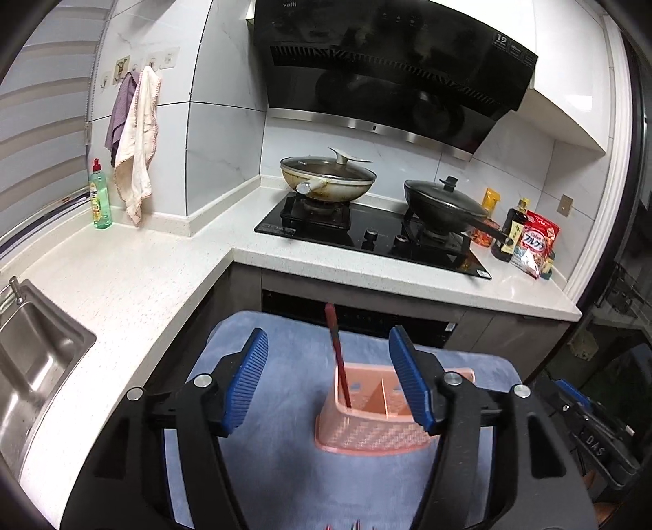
**Depth reading at the spot at x=299, y=229? (in centimetres)**
Looks like 73.0 cm.

**camera to the spot at x=361, y=226 distance pls
(in centimetres)**
Roughly 84.7 cm from the viewpoint.

**How far away from the viewer does the spot at x=311, y=141 sit? (in centimetres)**
That's 99.2 cm.

**camera to the spot at x=443, y=166 longer than camera to the spot at x=185, y=120? Return a boolean.**
true

**which one is more distant the spot at x=342, y=422 or the spot at x=312, y=274**
The spot at x=312, y=274 is farther.

